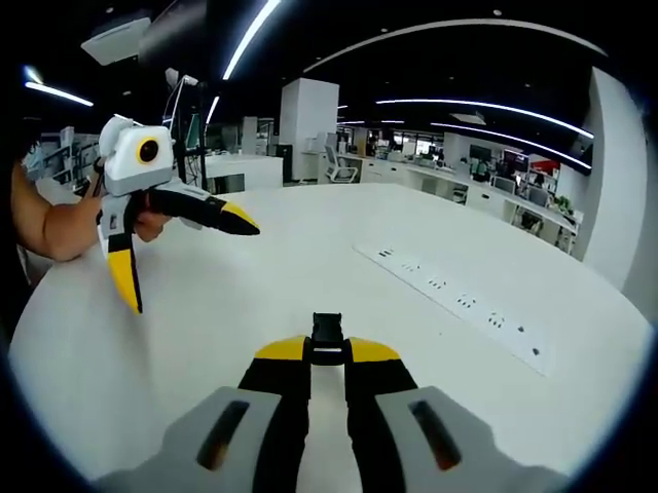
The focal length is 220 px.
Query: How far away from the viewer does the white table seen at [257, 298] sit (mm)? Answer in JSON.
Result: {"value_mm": 188}
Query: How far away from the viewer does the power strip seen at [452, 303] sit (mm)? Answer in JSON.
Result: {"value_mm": 188}
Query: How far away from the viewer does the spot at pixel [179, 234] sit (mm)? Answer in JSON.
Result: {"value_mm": 304}
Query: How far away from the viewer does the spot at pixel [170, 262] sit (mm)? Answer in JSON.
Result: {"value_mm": 226}
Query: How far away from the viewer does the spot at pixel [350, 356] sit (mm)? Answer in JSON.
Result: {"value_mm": 86}
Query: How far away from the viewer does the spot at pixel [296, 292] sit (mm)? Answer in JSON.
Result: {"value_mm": 201}
